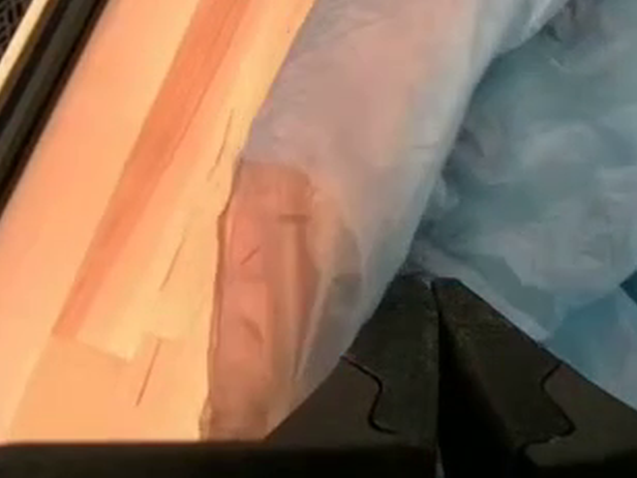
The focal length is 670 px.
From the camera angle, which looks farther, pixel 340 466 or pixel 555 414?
pixel 555 414

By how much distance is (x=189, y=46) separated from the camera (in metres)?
0.38

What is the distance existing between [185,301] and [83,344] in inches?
2.10

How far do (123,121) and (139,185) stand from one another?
40 mm

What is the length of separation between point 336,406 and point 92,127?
1.127 feet

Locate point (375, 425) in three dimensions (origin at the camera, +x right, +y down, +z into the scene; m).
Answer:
(0.005, 0.017, 0.062)

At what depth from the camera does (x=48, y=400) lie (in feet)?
1.12

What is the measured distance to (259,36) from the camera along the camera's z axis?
38.1cm

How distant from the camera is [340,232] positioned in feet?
0.33

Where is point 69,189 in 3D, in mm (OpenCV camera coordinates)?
(-132, -27, 368)

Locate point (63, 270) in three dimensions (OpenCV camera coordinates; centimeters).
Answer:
(-13.0, 1.5, 35.7)

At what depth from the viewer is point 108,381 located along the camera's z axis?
34.0cm

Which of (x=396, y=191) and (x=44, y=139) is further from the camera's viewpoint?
(x=44, y=139)

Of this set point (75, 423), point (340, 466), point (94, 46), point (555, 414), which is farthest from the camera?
point (94, 46)

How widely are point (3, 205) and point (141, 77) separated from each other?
0.10 m

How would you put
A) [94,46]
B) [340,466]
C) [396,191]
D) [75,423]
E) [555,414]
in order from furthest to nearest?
[94,46]
[75,423]
[396,191]
[555,414]
[340,466]

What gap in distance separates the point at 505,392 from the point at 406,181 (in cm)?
4.0

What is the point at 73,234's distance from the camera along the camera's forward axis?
1.186 ft

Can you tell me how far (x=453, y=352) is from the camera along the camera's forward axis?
84 mm

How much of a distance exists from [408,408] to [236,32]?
1.149 feet

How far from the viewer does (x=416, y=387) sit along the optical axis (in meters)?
0.07

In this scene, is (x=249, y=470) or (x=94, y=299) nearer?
(x=249, y=470)

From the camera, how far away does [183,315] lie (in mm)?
345
